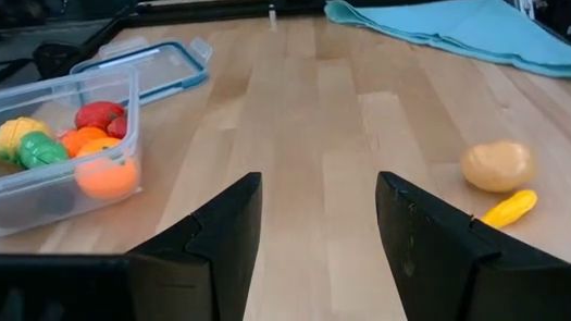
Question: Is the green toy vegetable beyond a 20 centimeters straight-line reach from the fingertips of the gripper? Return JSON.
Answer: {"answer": true}

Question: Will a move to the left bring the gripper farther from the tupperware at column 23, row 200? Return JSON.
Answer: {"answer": false}

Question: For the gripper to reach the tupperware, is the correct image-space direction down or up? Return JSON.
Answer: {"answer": "down"}

